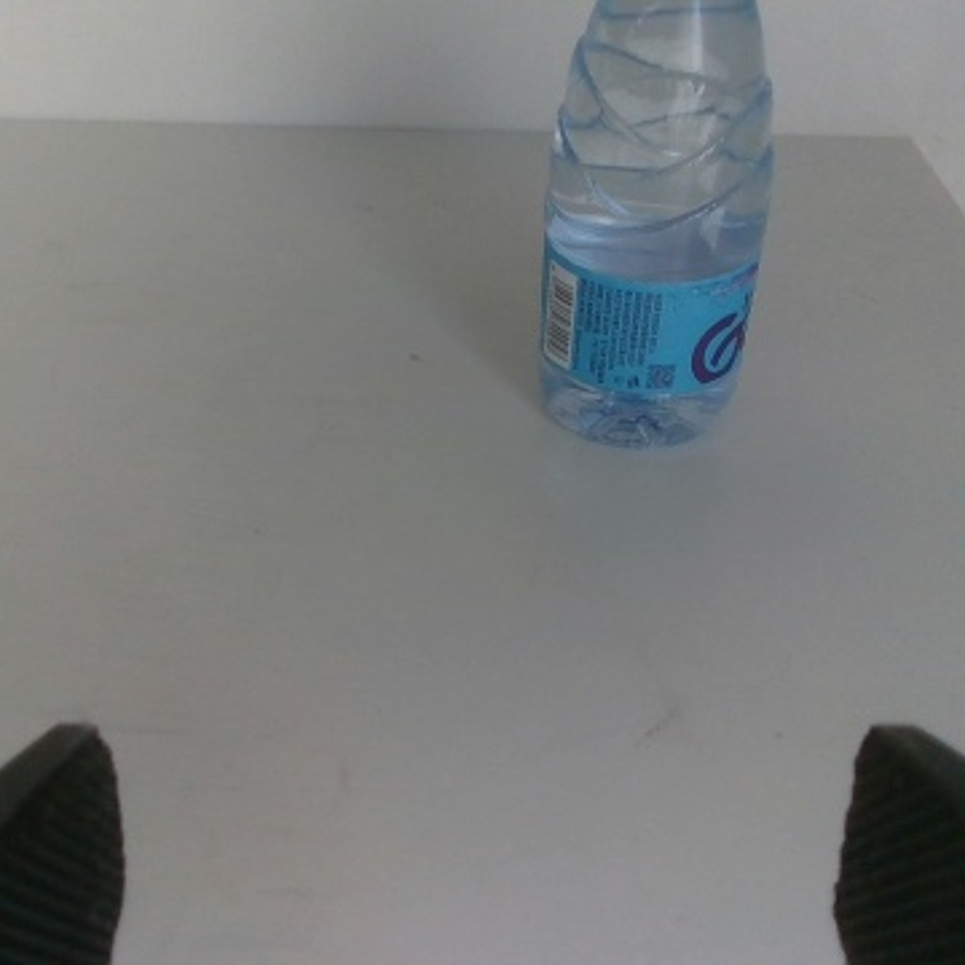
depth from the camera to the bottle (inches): 13.0
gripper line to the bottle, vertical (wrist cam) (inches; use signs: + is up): 1.5
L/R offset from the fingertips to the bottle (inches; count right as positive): 2.3
